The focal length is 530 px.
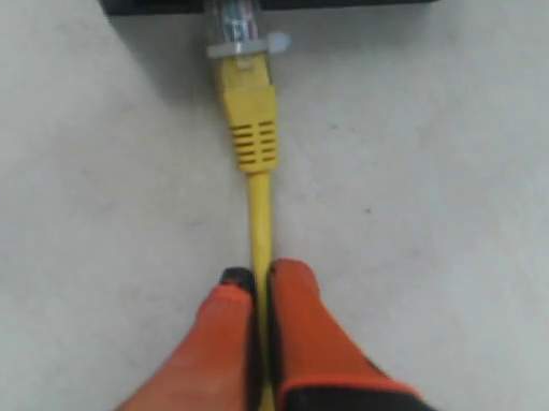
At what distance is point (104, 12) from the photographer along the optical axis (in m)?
0.12

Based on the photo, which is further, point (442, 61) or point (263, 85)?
point (442, 61)

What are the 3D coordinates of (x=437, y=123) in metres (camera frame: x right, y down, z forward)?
(0.044, -0.022, 0.145)

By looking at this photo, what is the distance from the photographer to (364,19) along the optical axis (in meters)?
0.14

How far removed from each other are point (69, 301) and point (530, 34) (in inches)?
5.55

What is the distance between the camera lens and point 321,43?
13.4 centimetres

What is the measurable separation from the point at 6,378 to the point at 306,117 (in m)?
0.10

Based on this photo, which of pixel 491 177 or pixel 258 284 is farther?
pixel 491 177

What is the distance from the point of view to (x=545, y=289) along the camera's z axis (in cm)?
16.0

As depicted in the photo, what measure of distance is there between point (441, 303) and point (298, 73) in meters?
0.07

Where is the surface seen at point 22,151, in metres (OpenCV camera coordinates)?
(-0.059, -0.012, 0.121)

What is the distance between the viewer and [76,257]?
0.13m

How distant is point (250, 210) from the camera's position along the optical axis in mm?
124

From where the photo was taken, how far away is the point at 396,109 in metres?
0.14

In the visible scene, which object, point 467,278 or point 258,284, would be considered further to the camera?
point 467,278

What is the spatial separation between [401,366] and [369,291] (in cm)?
2.4

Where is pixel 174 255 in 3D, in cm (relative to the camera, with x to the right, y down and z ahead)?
(-2.5, 1.3, 13.3)

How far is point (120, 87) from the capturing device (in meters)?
0.12

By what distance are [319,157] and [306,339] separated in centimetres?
6.3

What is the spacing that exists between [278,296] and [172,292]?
0.140ft

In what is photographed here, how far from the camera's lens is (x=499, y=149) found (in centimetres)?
15.1
